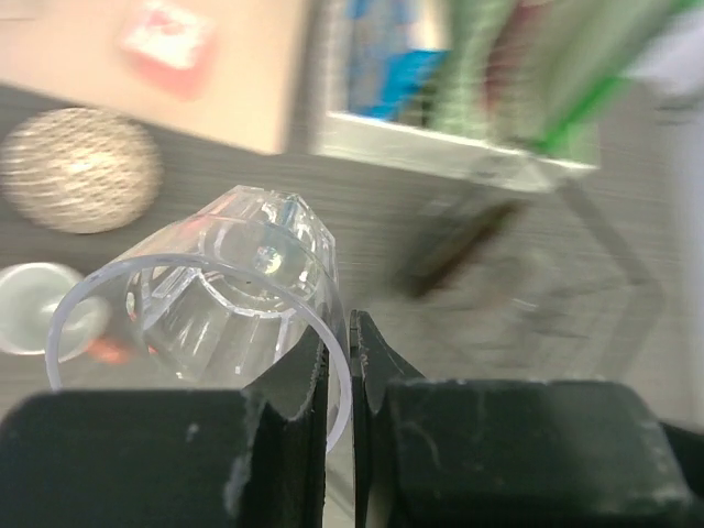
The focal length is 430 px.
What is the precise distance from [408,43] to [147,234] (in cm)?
30.3

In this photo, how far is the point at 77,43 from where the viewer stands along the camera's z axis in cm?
43.9

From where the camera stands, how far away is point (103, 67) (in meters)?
0.44

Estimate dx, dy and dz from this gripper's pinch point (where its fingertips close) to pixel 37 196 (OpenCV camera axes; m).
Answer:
(-0.267, -0.078, 0.217)

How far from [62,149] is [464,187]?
17.66 inches

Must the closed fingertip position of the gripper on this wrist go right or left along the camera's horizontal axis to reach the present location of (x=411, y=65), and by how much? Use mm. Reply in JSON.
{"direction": "right", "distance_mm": 52}

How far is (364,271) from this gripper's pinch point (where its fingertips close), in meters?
0.35

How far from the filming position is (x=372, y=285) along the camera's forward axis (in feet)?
1.64

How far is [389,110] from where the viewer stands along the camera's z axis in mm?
420

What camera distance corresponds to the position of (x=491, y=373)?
531mm

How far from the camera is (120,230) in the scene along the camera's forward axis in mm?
423

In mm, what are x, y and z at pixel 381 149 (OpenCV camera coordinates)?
(32, -132, 488)

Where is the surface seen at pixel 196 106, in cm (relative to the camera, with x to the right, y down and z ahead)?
(-17.1, -17.5, 46.9)

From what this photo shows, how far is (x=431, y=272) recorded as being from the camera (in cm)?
41.4

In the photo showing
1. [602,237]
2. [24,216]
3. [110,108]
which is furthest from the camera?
[602,237]

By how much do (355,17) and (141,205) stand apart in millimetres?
286

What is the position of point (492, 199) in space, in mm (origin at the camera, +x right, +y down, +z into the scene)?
(187, -90, 581)

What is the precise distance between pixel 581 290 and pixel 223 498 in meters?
0.66

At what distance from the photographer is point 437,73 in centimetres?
43.3

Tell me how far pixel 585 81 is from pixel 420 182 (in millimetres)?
208

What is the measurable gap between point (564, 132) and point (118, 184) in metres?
0.46

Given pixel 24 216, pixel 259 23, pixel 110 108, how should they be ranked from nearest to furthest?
pixel 24 216 < pixel 110 108 < pixel 259 23

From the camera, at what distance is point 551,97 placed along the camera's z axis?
0.47 m

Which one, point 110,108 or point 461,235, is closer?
point 461,235

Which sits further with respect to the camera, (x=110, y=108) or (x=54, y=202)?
(x=110, y=108)

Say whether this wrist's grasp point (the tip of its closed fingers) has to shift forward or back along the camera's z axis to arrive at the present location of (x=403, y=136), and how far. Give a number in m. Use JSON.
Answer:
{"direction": "forward", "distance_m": 0.310}
